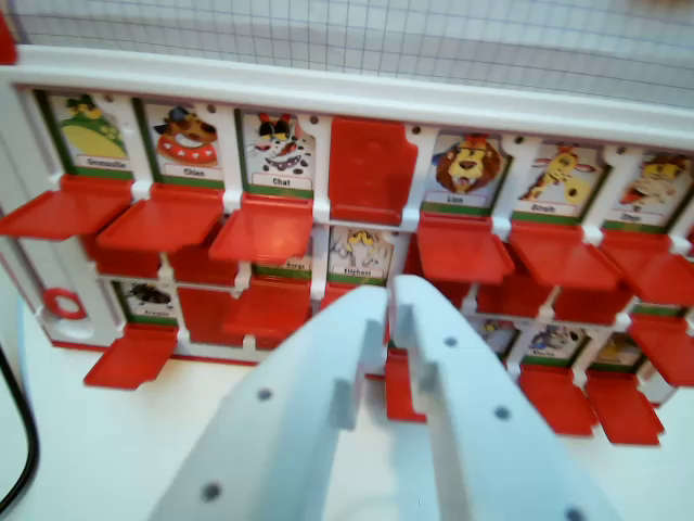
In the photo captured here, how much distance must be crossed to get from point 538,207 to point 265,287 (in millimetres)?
108

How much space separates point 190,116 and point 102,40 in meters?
0.029

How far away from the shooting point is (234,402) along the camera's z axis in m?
0.063

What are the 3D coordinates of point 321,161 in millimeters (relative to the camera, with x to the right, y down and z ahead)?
(-10, -29, 124)

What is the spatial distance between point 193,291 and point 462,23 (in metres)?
0.138

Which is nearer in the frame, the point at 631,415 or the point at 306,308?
the point at 306,308

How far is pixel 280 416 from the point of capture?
6.1 centimetres

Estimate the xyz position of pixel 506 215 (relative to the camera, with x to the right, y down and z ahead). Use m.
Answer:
(0.054, -0.012, 0.130)

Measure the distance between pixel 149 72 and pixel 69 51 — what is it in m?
0.023

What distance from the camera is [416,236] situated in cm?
12.6

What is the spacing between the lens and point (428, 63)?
0.104m

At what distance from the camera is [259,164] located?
130mm

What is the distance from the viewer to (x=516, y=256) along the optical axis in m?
0.139

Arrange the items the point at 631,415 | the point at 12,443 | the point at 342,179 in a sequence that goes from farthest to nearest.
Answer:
the point at 12,443 → the point at 631,415 → the point at 342,179

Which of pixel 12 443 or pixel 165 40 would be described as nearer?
pixel 165 40

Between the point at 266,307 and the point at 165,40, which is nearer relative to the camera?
the point at 165,40

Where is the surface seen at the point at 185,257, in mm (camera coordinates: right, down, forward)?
(-66, 3, 150)

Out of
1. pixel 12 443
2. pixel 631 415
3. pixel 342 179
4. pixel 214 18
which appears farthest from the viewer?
pixel 12 443

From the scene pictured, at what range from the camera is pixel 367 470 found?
19.0 centimetres

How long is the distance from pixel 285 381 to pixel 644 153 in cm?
12.9

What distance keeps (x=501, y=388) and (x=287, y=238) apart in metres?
0.074

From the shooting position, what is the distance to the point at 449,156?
124mm

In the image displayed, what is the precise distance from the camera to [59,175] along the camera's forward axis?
0.427ft
